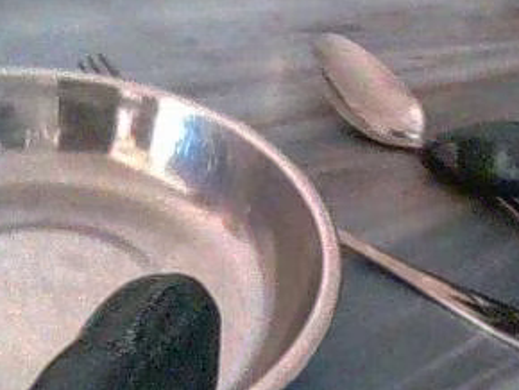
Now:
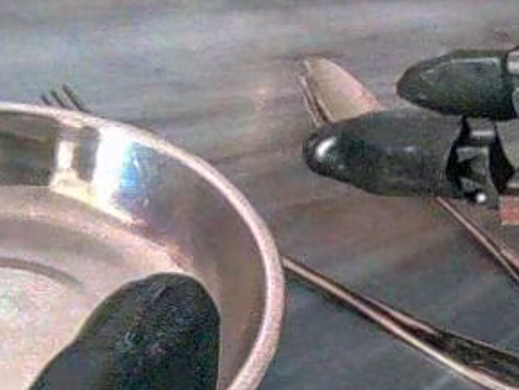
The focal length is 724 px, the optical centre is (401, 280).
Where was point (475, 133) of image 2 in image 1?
moved
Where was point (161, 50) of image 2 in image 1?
[190, 21]
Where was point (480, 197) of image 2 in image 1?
moved
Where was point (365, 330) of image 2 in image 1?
[400, 291]
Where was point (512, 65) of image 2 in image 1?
moved
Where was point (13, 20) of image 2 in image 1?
out of view
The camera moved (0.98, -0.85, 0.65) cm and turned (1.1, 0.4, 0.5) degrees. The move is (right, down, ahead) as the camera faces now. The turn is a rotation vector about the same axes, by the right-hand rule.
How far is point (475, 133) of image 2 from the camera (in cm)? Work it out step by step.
Same point in image 1: it moved, so can't triangulate
Estimated depth ≈ 24.7 cm
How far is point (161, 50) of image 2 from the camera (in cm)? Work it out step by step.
Same point in image 1: (190, 21)
Lens distortion: small
Corrected for the turn = (190, 21) rotated by (-1.1, -0.4, -0.5) degrees = (184, 38)
Disparity in x = 184 − 161 = 23 px
Pixels from centre = 184 − 401 = -217 px
Depth = (focal length × move right − pixels from centre × move ahead) ÷ disparity = (724 × 0.98 − (-217) × 0.65) ÷ 23 = (709.52 − (-141.05)) ÷ 23 = 850.57 ÷ 23 = 37.0 cm
